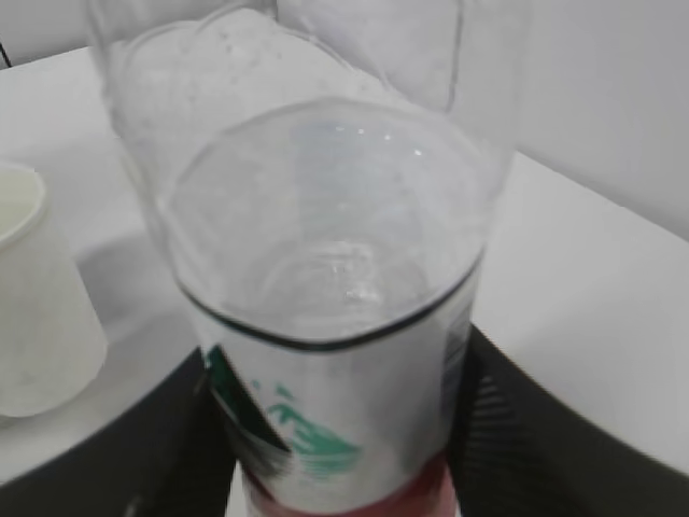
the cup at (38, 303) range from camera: 9.2 in
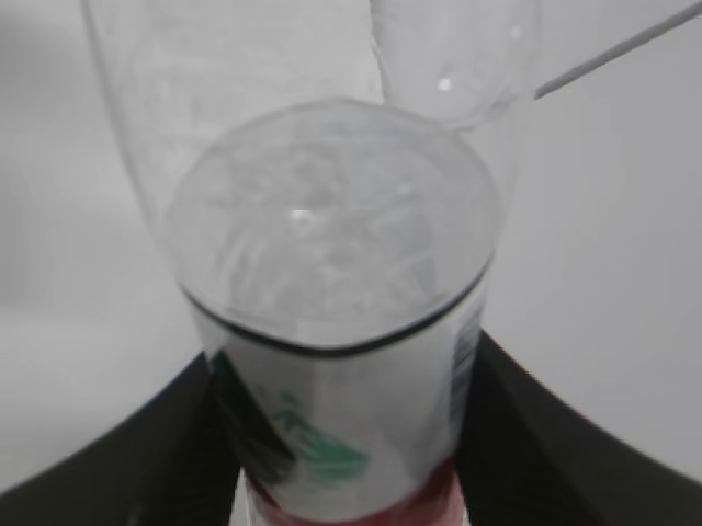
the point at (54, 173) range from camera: 9.1 in
